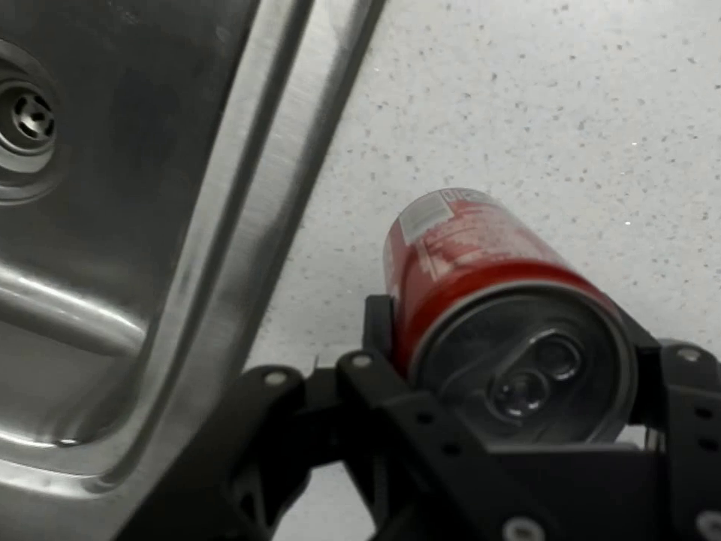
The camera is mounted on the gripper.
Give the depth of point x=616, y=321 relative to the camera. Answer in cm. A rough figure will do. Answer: roughly 13 centimeters
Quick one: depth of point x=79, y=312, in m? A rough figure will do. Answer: roughly 0.43 meters
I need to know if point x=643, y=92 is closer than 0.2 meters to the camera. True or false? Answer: false
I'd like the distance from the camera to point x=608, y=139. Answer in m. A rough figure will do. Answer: roughly 0.26 meters
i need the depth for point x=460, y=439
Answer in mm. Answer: roughly 87 millimeters
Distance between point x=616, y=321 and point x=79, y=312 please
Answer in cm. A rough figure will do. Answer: roughly 40 centimeters
